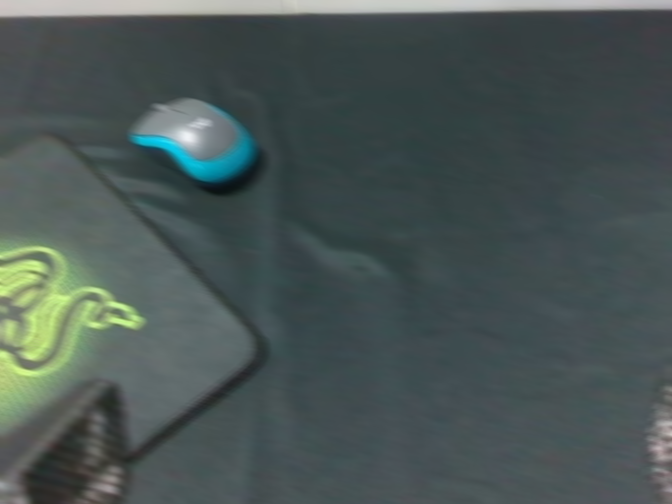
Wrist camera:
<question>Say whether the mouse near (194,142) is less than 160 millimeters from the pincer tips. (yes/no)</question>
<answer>no</answer>
